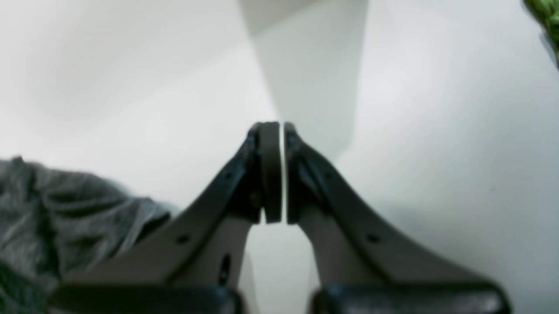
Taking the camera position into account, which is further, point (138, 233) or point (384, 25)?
point (384, 25)

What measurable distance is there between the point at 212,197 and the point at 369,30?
0.288 m

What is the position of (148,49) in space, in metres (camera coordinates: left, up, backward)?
(0.126, 0.103, -0.228)

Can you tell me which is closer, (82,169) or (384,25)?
(82,169)

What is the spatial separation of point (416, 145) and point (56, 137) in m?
0.318

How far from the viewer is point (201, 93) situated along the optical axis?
0.220m

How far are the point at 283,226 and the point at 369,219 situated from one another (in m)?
0.136

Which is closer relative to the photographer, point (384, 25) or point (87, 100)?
point (87, 100)

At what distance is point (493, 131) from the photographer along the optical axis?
25.6 centimetres

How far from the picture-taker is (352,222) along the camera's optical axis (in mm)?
63

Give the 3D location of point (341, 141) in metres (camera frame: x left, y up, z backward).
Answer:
(-0.057, 0.015, -0.226)

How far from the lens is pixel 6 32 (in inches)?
8.40

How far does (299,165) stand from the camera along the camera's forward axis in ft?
0.301

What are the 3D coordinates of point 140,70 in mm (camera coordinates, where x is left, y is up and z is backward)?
(129, 80, -219)

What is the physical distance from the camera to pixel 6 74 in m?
0.200

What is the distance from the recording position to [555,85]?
0.293 m

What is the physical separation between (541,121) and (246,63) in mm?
340

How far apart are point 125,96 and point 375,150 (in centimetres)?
23.2

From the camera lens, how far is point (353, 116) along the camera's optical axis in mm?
237

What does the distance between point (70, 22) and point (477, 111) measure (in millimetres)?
427

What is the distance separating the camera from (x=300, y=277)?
0.601 ft
